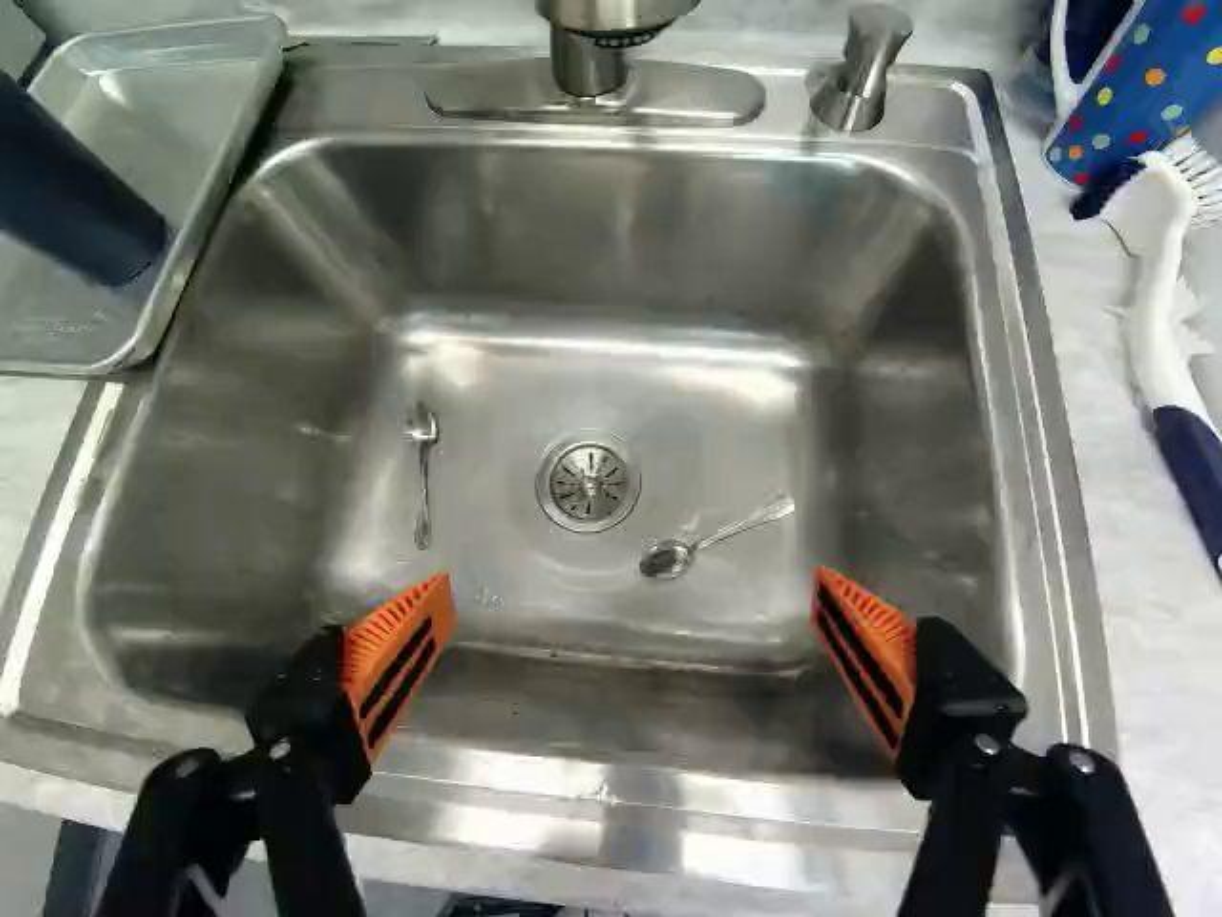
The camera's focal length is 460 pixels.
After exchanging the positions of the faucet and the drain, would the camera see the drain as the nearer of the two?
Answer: yes
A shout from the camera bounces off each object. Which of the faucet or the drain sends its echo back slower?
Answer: the drain
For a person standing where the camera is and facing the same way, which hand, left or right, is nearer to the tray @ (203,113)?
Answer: left
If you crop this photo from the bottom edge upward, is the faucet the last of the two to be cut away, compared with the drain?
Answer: yes
